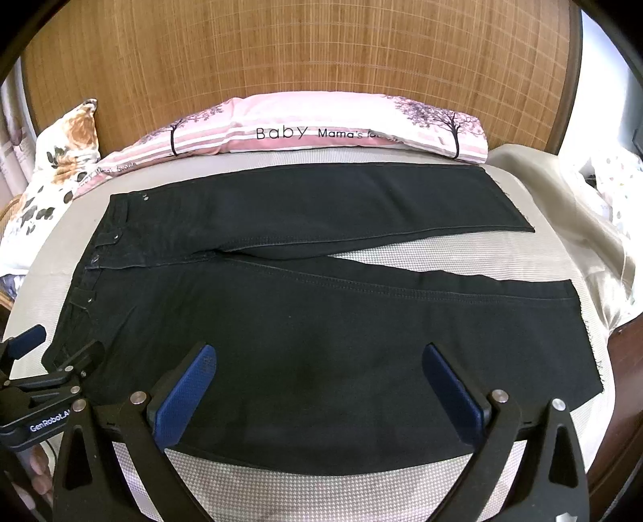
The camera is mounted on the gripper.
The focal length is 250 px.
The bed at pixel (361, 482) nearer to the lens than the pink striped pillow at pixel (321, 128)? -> Yes.
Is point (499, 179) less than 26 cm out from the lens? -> No.
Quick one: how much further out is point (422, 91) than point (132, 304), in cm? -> 22.1 cm.
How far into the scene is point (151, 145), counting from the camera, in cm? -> 39.5 cm.
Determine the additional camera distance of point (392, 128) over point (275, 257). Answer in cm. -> 12.3 cm.
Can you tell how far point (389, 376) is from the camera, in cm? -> 19.1 cm.
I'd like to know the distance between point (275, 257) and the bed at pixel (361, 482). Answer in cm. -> 23.2 cm.
